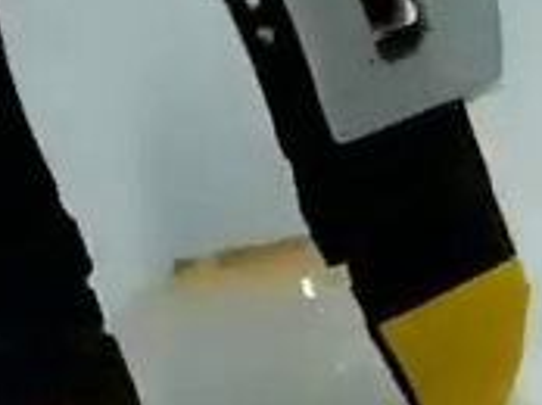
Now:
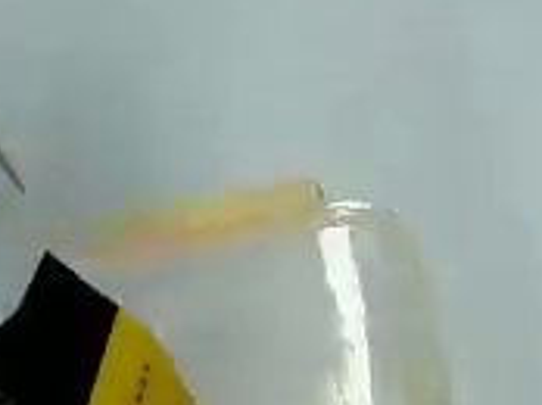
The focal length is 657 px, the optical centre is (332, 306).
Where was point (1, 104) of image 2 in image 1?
hidden
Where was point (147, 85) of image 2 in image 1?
[157, 149]
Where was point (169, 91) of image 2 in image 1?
[179, 154]
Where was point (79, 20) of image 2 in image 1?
[82, 88]
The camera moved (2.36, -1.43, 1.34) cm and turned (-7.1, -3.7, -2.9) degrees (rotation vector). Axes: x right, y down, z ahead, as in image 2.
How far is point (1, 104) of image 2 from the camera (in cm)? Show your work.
Same point in image 1: hidden, so can't triangulate
Estimated depth: about 28.7 cm
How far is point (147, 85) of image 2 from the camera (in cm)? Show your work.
Same point in image 1: (157, 149)
Lens distortion: too large to triangulate
Estimated depth: about 27.4 cm
